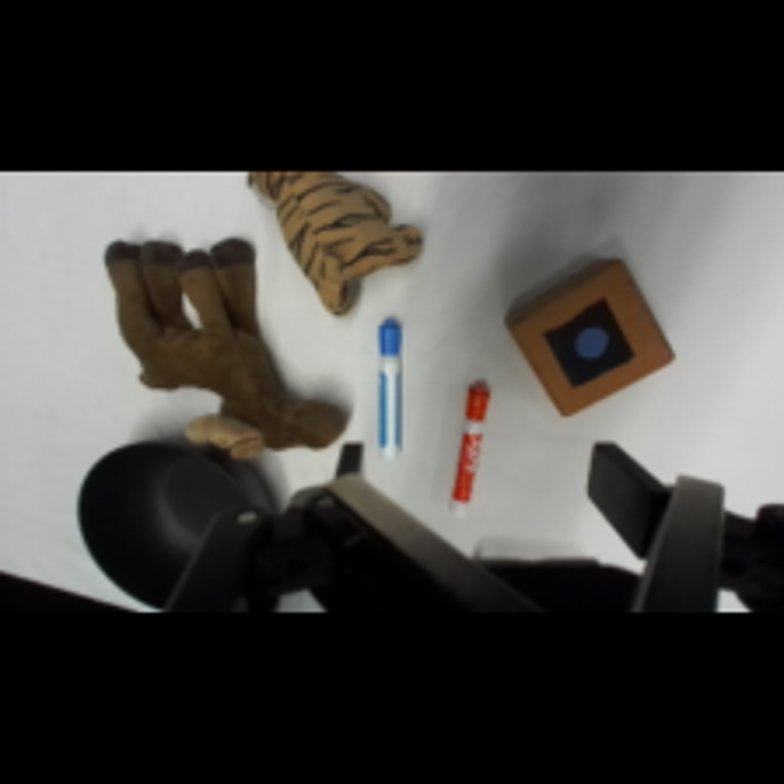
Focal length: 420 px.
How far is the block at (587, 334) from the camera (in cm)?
31.1
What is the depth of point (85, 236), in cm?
37.3
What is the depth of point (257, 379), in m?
0.344
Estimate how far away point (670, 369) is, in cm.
34.1
